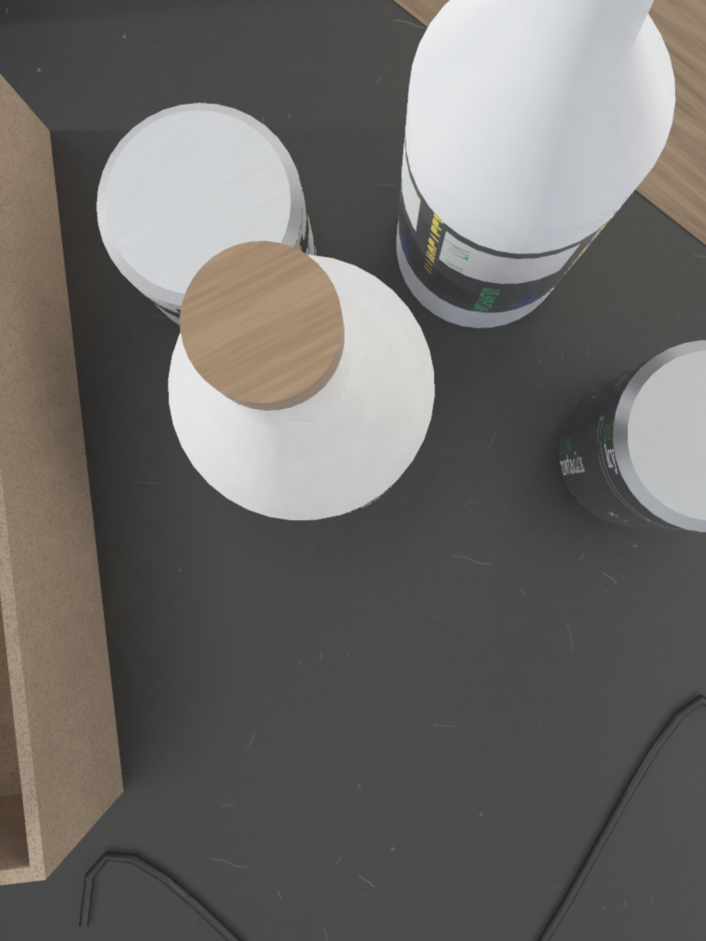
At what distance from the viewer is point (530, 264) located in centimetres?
37.6

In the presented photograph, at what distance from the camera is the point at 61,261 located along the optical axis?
50.9 cm

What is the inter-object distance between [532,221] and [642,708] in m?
0.264

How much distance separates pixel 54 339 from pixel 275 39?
17.1 cm

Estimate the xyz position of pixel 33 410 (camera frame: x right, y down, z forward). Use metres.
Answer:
(-0.123, -0.023, 0.438)

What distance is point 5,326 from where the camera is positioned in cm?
41.5

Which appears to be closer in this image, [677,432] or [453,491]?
[677,432]

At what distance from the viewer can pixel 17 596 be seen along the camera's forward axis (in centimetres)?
39.3

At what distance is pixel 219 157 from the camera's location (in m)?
0.403

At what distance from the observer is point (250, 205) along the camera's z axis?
40.2 centimetres

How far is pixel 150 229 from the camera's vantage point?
403 mm

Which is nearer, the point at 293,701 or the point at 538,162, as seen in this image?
the point at 538,162

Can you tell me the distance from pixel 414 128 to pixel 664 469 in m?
0.144

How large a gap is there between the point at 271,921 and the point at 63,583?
0.595 feet

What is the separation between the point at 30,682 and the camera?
39.6 cm

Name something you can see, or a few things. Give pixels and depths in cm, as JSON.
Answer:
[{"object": "bottle", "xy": [285, 368], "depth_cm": 20.8}]

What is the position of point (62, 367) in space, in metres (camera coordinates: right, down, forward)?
(-0.125, -0.045, 0.490)
